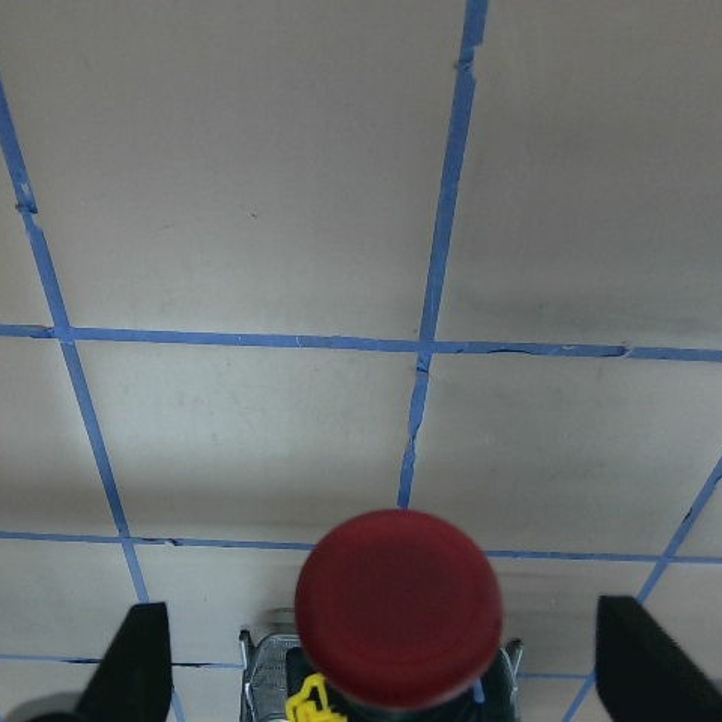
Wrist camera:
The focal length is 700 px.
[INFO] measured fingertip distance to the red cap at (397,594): 3.4 cm.
